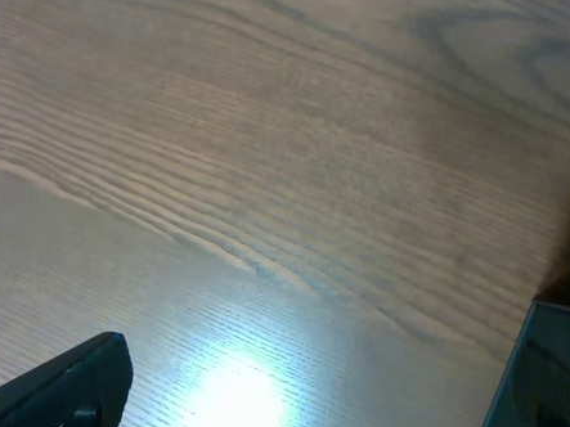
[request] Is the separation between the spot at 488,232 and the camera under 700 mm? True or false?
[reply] true
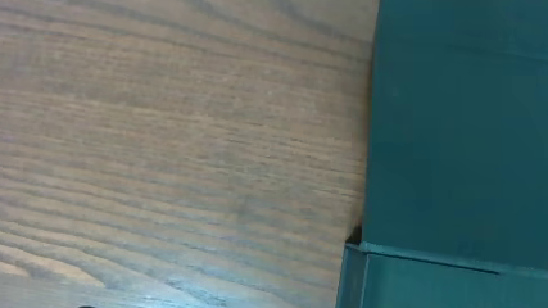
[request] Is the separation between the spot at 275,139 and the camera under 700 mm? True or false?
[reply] true
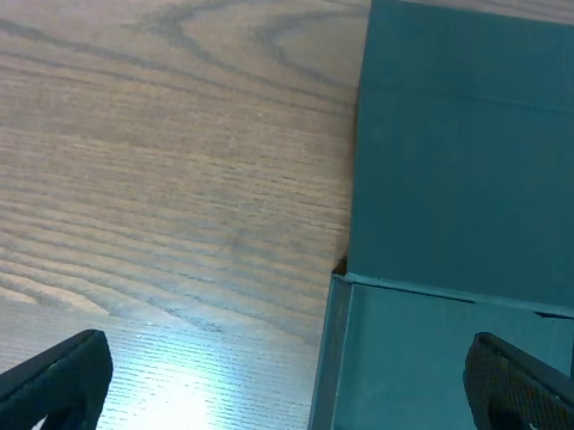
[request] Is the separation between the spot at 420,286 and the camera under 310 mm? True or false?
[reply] true
